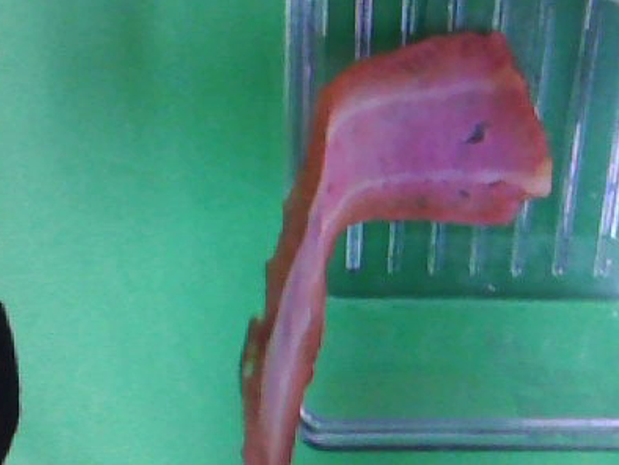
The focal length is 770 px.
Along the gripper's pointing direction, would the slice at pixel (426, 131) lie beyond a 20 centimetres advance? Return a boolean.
False
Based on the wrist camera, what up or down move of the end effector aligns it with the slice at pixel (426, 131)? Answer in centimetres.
Up by 0.8 centimetres
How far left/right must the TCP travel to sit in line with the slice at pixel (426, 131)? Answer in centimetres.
Right by 2.6 centimetres
